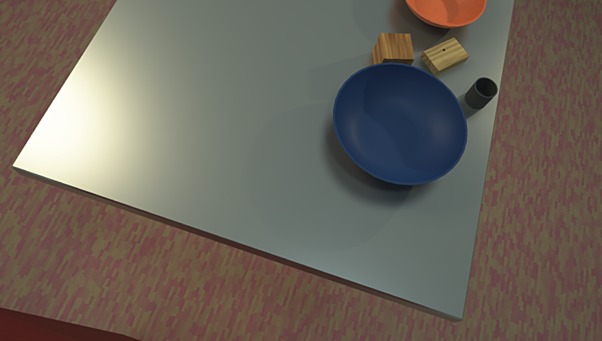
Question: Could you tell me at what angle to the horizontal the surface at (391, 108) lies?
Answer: 4 deg.

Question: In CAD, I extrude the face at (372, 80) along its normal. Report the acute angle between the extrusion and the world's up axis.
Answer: 50 deg.

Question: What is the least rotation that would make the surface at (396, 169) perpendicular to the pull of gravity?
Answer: 28 deg.

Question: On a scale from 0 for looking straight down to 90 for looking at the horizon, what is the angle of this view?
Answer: 23 deg.

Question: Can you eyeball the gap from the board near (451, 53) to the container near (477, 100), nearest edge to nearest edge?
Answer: 5 cm.

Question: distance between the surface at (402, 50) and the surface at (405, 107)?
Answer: 8 cm.

